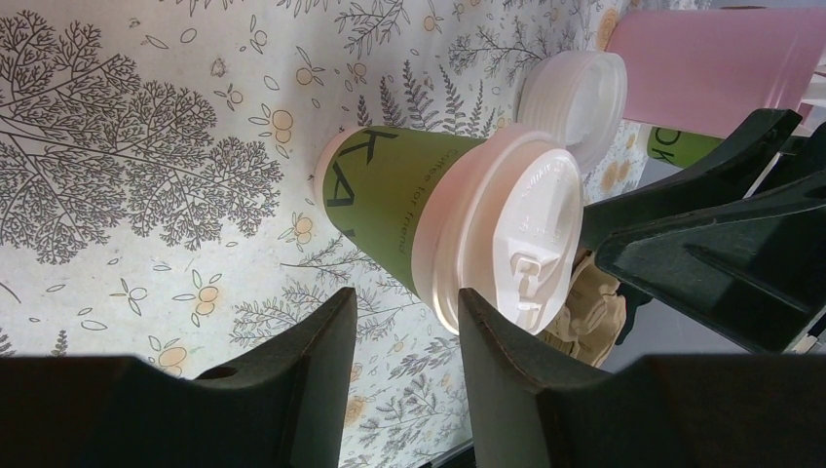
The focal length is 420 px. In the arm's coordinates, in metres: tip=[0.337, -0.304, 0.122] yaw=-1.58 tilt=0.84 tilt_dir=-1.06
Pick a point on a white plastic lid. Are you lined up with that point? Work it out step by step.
White plastic lid: pixel (575, 90)
Going straight down, the gripper lands at: (267, 203)
Gap right in the image ≈ 0.212 m
Gap up in the image ≈ 0.040 m
Image right, in the arm's axes = (cos(yaw), sin(yaw)) = (cos(-1.58), sin(-1.58)) = (-0.009, -1.000)
Image up, in the arm's axes = (-sin(yaw), cos(yaw)) = (1.000, -0.009)
Move = gap right · image right + gap up · image up = 0.212 · (-0.009, -1.000) + 0.040 · (1.000, -0.009) = (0.038, -0.212) m
New position = tip + move = (0.337, -0.304) + (0.038, -0.212) = (0.375, -0.516) m
Length of the move = √(0.038² + (-0.212)²) = 0.215 m
Lined up (within 0.02 m)? 0.215 ≥ 0.02, so no
